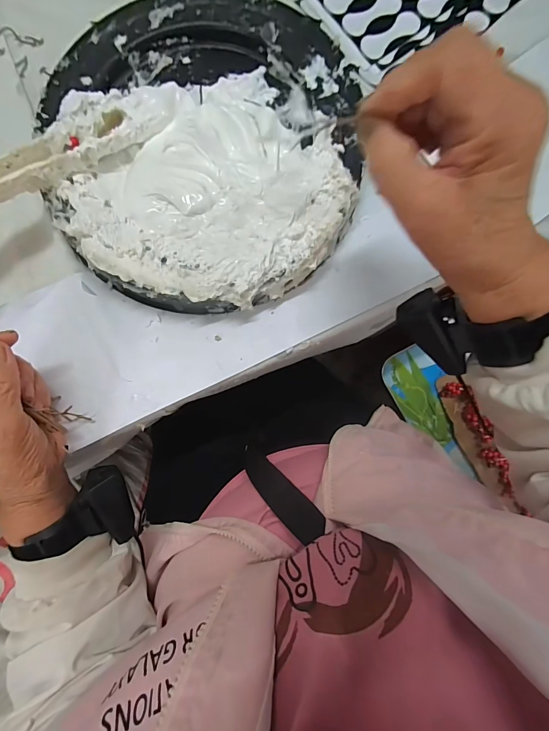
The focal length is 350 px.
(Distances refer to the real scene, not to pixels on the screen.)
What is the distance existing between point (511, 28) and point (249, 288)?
1.315 feet

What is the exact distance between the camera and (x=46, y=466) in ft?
0.822

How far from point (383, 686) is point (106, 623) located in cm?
22.9

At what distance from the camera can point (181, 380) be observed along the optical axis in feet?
0.993

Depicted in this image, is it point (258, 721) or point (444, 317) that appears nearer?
point (258, 721)

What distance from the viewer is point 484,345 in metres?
0.243

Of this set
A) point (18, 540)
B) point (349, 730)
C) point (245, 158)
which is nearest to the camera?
point (349, 730)

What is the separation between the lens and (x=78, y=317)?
0.996 feet

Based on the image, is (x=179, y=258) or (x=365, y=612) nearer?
(x=365, y=612)

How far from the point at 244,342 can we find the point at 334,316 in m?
0.084

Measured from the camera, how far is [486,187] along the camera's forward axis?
0.179 metres

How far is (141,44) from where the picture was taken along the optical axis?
1.056ft

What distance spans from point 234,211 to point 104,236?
106 mm

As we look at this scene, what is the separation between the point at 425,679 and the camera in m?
0.138

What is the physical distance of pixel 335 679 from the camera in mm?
144

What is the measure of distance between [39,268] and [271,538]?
0.312m

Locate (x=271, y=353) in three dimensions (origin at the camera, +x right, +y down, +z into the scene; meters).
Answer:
(-0.006, -0.009, 0.315)

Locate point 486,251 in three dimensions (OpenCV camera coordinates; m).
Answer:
(0.107, -0.058, 0.195)

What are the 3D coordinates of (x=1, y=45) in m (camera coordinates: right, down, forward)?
(-0.274, -0.317, 0.352)

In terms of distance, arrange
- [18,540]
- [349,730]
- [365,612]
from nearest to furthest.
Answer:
[349,730] → [365,612] → [18,540]

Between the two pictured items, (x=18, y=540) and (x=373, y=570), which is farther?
(x=18, y=540)

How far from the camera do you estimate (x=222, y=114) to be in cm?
31.9

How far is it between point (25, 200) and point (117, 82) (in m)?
0.135
